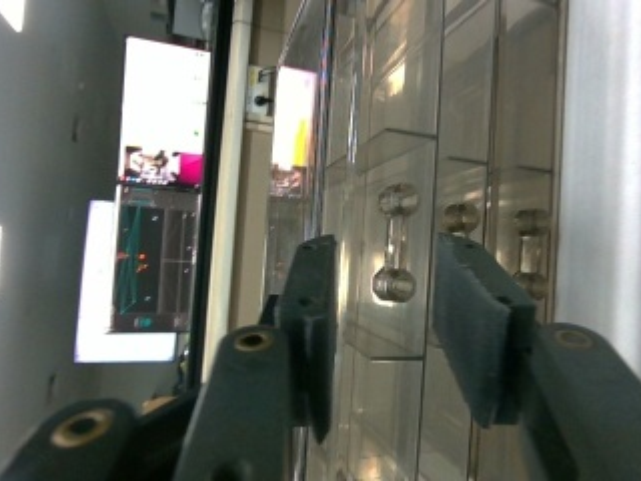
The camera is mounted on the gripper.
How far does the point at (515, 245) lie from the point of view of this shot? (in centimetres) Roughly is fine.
17 cm.
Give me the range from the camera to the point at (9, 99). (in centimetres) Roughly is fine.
284 cm.
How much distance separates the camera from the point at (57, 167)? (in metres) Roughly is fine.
3.37 m.
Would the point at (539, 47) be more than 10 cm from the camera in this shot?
Yep.
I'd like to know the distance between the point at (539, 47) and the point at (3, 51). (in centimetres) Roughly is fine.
344 cm.
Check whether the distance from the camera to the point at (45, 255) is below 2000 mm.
Nope.
